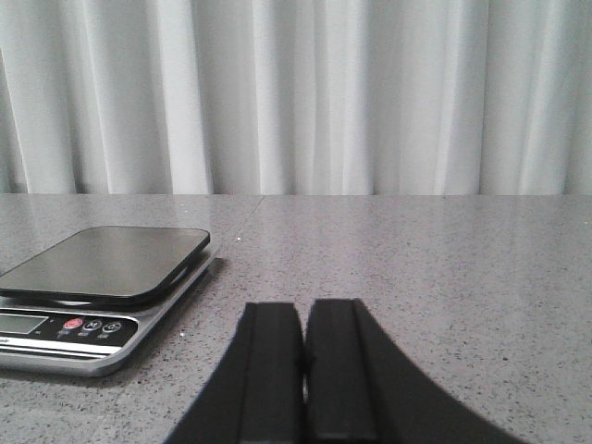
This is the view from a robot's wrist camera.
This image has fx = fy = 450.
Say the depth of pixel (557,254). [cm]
47.6
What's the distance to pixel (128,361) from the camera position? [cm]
31.1
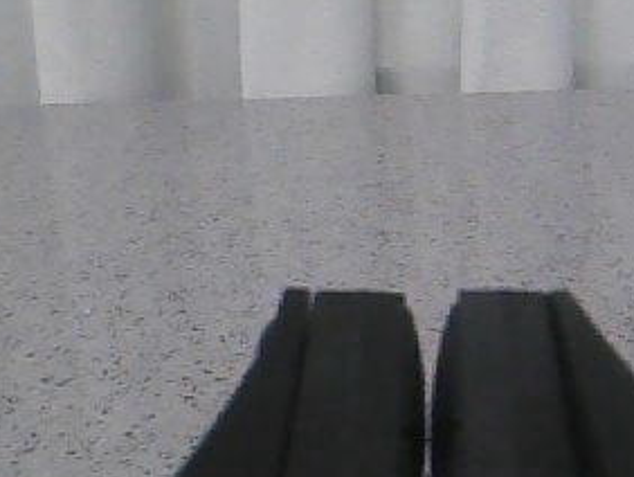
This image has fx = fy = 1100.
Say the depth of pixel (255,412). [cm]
9.3
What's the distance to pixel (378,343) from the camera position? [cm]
10.5
